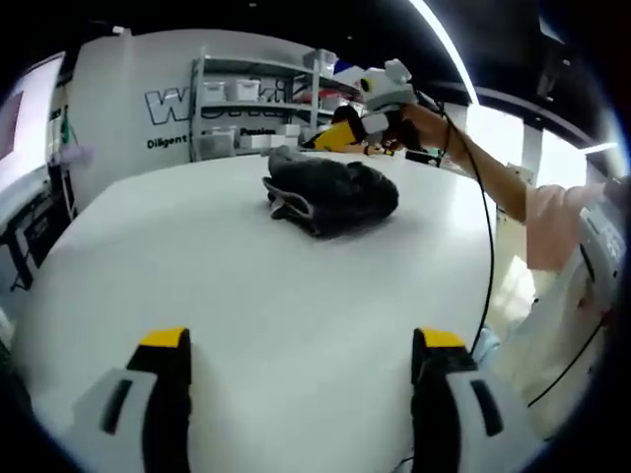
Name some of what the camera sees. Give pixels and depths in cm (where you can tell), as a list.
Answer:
- black cable (491, 243)
- dark grey towel (330, 192): 23.9 cm
- round white table (245, 287): 17.0 cm

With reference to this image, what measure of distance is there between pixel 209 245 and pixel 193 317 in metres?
0.111

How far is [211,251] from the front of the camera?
0.703ft

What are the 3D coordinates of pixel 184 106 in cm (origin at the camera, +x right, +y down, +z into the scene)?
(-154.1, -160.0, 182.4)

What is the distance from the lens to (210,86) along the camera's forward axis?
1.539 m

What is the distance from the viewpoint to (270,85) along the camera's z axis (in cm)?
242.6

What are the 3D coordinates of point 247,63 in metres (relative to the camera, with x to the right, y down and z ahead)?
(-0.724, -2.019, 1.695)

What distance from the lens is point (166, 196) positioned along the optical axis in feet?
1.302

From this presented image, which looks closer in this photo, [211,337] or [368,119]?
[211,337]

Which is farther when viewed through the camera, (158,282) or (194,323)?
(158,282)

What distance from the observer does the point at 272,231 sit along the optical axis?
0.267m

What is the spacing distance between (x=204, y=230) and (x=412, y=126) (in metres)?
0.328

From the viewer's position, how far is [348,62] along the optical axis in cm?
299.9

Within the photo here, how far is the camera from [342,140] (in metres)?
0.201

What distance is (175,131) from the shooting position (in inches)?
74.45

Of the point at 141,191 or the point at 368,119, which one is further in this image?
the point at 141,191

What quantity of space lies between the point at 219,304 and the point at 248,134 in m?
2.957

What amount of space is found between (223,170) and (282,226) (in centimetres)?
50.3
